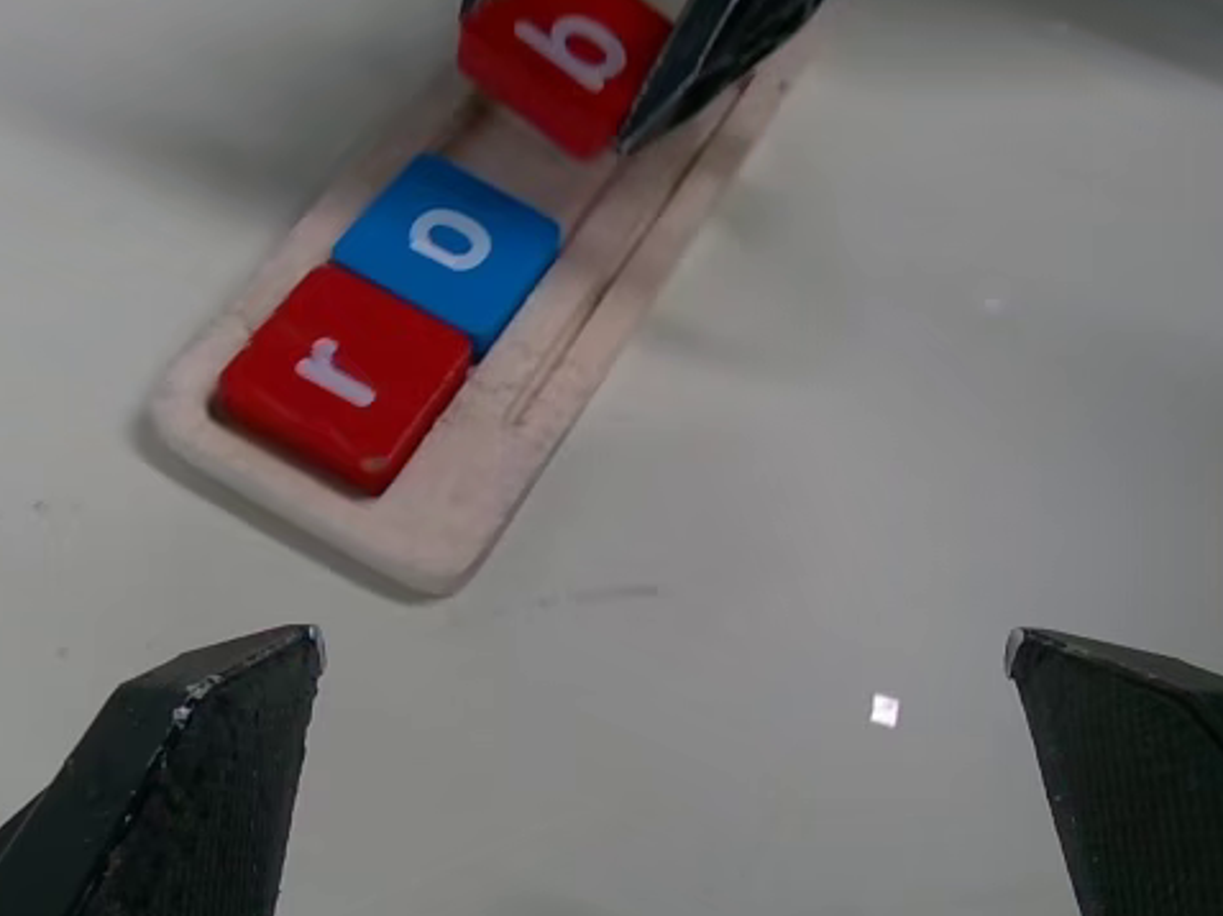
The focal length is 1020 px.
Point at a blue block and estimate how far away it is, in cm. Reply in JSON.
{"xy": [449, 241], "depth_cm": 17.2}
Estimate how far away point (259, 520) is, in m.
0.153
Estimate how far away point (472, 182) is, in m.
0.178
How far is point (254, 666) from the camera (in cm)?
8.4
